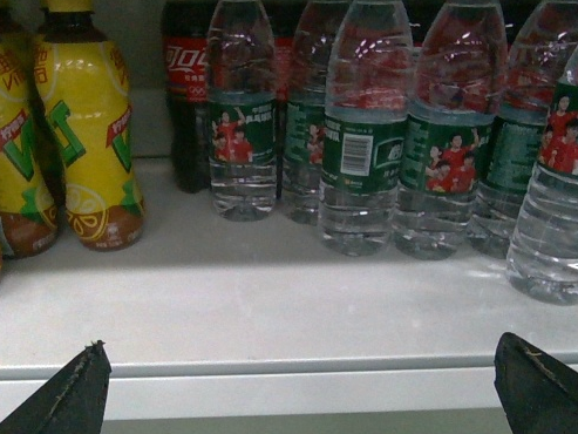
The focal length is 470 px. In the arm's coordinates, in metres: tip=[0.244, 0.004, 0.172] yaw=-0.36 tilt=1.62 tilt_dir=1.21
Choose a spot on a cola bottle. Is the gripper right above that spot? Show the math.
Cola bottle: pixel (189, 82)
Where the gripper would land: below the image
Gap right in the image ≈ -0.072 m
Gap up in the image ≈ 0.402 m
Image right, in the arm's axes = (cos(yaw), sin(yaw)) = (cos(-0.36), sin(-0.36)) = (0.936, -0.352)
Image up, in the arm's axes = (-sin(yaw), cos(yaw)) = (0.352, 0.936)
Move = gap right * image right + gap up * image up = -0.072 * (0.936, -0.352) + 0.402 * (0.352, 0.936) = (0.074, 0.402) m
New position = tip + move = (0.244, 0.004) + (0.074, 0.402) = (0.318, 0.406) m
Length of the move = sqrt(0.074^2 + 0.402^2) = 0.409 m
Lined up (within 0.02 m)? 0.409 >= 0.02, so no
